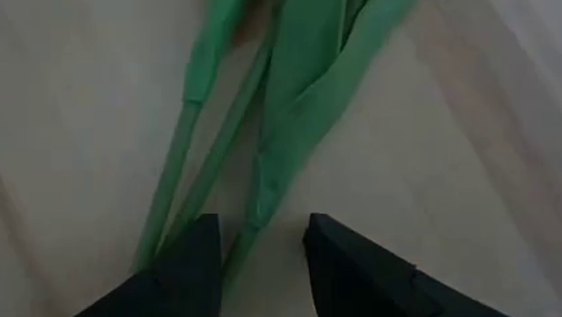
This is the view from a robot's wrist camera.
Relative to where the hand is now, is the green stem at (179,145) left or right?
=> Left.
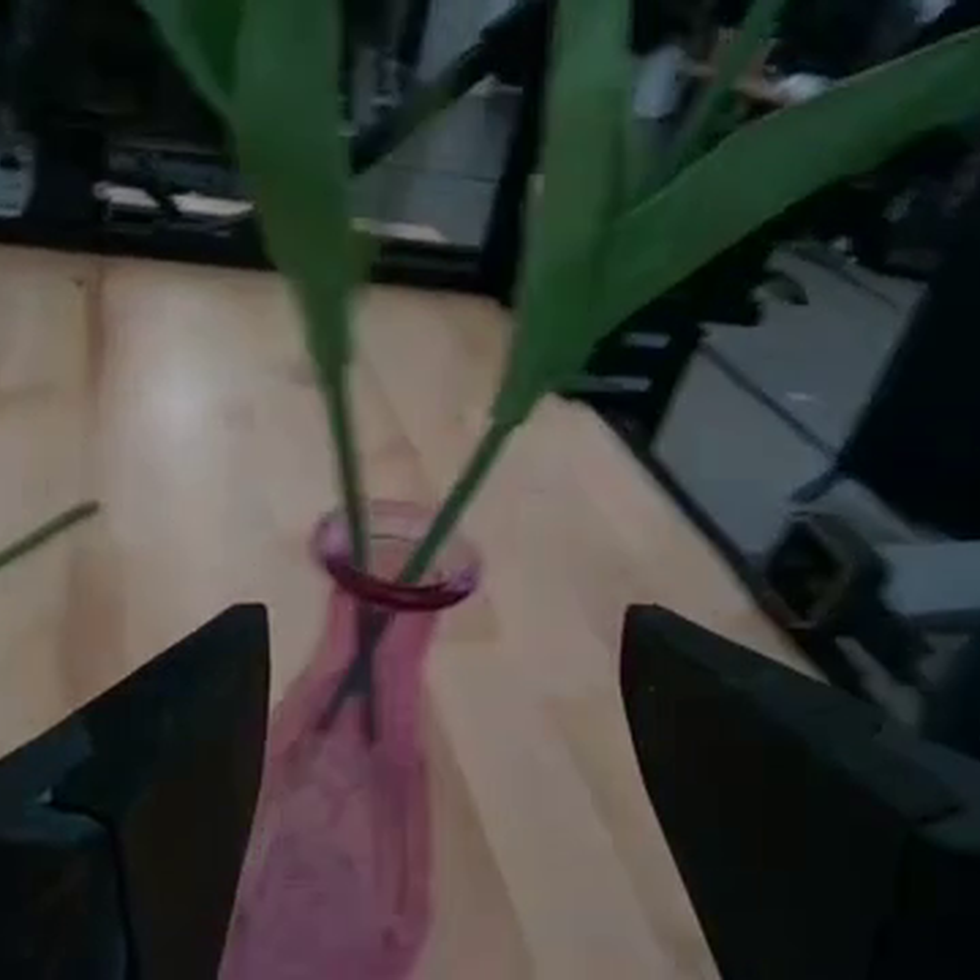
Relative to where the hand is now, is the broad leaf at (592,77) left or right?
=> Right.
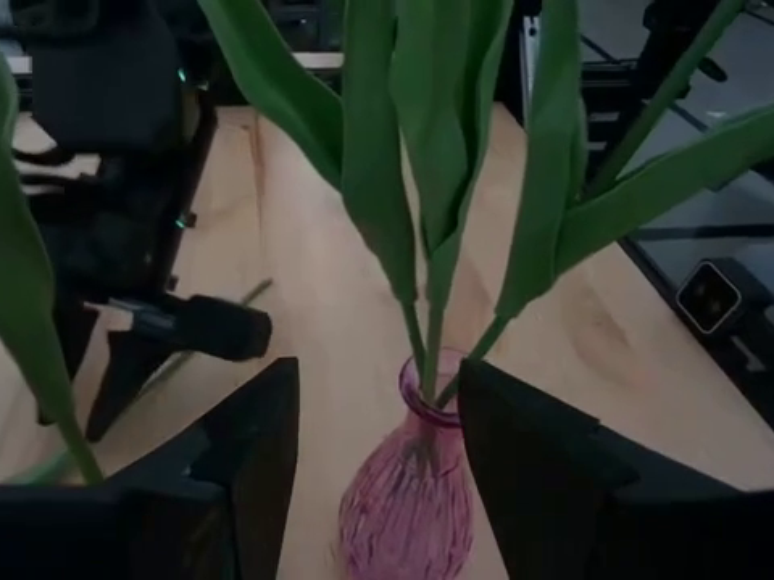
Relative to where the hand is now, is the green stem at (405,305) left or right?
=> Right.
